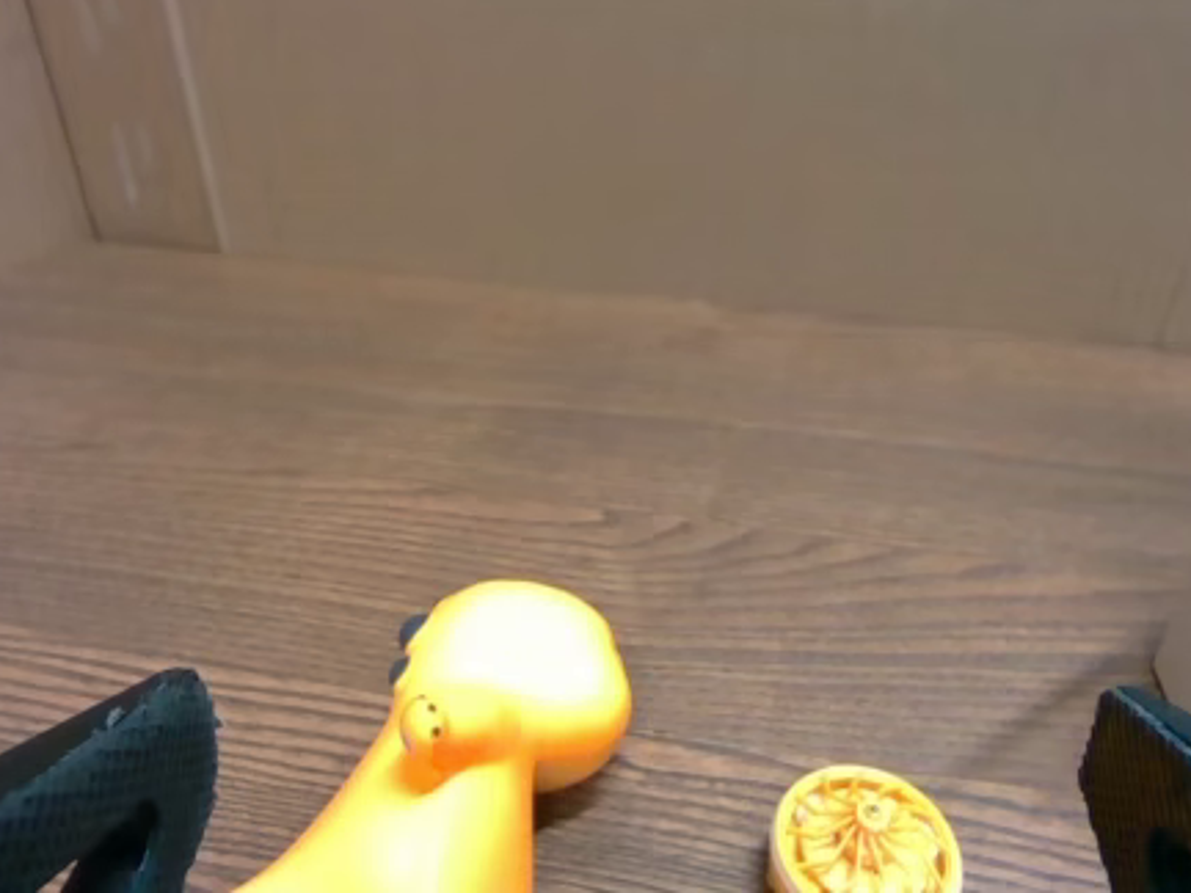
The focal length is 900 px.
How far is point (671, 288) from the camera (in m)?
0.620
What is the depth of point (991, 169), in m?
0.547
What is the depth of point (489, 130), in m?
0.585
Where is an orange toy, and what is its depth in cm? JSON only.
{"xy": [464, 742], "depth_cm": 21.1}
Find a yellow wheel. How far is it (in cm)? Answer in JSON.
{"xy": [864, 830], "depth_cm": 24.9}
